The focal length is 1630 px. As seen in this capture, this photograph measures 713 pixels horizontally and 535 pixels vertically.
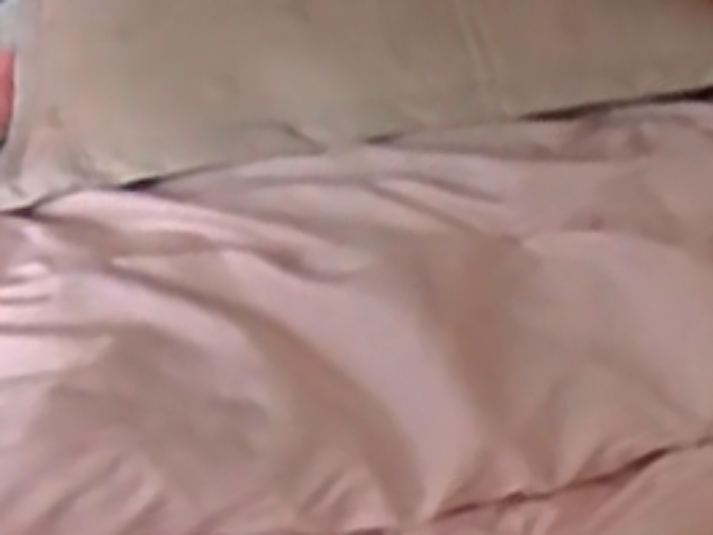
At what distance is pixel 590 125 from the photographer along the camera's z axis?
92.8cm

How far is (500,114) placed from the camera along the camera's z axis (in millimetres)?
919

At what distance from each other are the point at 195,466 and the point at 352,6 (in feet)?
1.101

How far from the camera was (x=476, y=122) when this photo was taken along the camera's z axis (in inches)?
36.13

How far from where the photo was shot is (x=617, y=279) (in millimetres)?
786

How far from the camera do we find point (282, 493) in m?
0.728

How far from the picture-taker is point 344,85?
0.917 meters

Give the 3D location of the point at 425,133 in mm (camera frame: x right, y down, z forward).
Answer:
(39, -75, 916)

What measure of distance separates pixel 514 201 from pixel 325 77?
0.149m

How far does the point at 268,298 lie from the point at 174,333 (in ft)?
0.170

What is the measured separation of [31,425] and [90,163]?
0.204 meters

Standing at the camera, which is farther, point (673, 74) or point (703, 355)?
point (673, 74)

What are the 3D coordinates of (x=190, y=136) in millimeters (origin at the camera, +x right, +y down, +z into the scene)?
(-92, -72, 899)

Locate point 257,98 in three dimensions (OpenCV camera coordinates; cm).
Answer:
(-5.6, -9.5, 91.6)

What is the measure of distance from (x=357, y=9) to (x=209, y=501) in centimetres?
34.1

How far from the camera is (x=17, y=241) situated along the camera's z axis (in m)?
0.837

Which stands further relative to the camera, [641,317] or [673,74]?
[673,74]

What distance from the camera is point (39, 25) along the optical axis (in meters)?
1.008

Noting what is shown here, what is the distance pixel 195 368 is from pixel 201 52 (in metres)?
0.247

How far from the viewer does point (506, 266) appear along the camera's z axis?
0.822 m
